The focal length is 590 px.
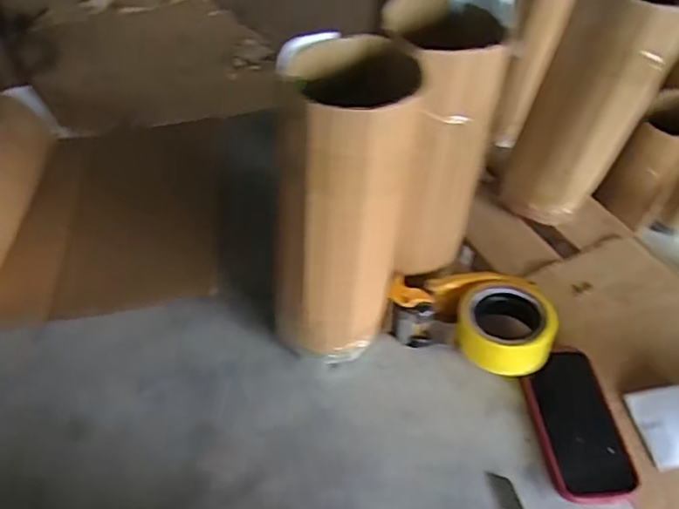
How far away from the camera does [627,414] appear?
1.961 ft

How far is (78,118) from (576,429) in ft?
6.678

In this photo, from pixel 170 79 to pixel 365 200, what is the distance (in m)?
1.884

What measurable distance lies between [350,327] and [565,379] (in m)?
0.229

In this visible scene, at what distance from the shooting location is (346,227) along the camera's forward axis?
481 millimetres

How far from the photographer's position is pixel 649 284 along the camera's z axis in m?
0.716

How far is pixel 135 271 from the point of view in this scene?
764 millimetres

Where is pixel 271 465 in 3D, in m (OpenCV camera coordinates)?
(-0.065, 0.203, 0.563)

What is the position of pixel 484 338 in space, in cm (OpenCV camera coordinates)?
(15.1, 8.8, 61.2)

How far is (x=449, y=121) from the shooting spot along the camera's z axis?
1.689ft

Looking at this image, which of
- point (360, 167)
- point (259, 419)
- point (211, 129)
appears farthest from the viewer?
point (211, 129)

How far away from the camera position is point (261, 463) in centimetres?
56.5

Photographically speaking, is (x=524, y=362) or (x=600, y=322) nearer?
(x=524, y=362)

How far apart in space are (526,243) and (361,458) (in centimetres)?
36.7

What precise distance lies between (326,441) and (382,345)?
0.125 metres

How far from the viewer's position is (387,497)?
54.7 cm

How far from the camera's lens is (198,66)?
2149 millimetres

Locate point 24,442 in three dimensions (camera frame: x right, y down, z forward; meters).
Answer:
(-0.307, 0.183, 0.572)

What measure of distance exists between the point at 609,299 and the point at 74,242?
673 millimetres

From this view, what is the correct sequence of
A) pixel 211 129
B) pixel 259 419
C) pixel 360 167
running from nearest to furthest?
pixel 360 167
pixel 259 419
pixel 211 129

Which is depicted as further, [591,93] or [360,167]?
[591,93]

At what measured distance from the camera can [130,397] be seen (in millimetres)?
614
